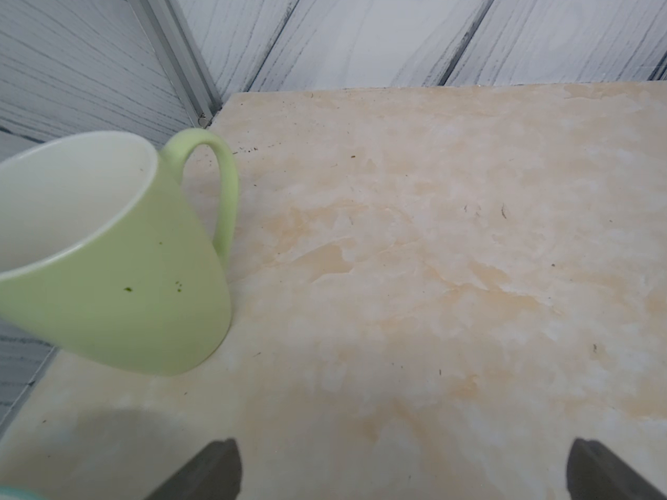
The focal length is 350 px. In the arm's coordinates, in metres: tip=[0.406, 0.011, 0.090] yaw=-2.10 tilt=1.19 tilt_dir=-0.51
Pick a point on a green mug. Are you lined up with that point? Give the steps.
Green mug: at (95, 272)
Spot straight below the gripper: (396, 489)
Offset right in the picture ≈ -0.099 m
Offset up in the picture ≈ 0.047 m
Picture right, in the arm's axes = (cos(yaw), sin(yaw)) = (cos(-2.10), sin(-2.10)) = (-0.505, -0.863)
Picture up, in the arm's axes = (-sin(yaw), cos(yaw)) = (0.863, -0.505)
Move = offset right × picture right + offset up × picture up = -0.099 × (-0.505, -0.863) + 0.047 × (0.863, -0.505) = (0.091, 0.062) m
Goal = tip + move = (0.406, 0.011) + (0.091, 0.062) = (0.497, 0.073) m
Length of the move = √(0.091² + 0.062²) = 0.110 m
Lined up (within 0.02 m)? 0.110 ≥ 0.02, so no
